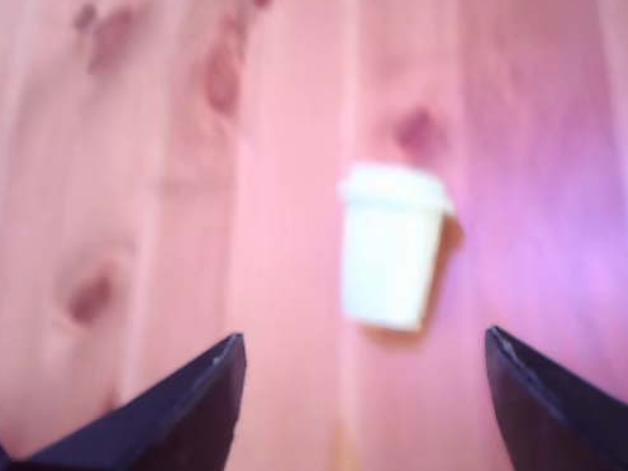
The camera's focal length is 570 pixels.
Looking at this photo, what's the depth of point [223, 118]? Approximately 24.3 cm.
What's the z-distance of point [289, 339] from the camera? Roughly 20.1 cm.
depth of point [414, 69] 20.8 cm from the camera.
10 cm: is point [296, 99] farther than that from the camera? yep
